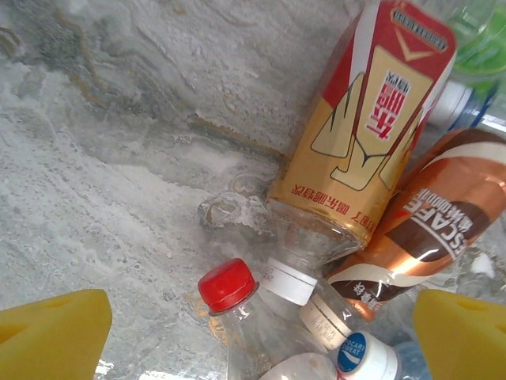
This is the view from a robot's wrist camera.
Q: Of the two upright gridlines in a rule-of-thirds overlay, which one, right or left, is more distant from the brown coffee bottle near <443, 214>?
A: left
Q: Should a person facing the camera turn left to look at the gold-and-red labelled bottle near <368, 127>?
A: yes
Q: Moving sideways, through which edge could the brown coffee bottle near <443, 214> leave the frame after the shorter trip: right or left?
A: right
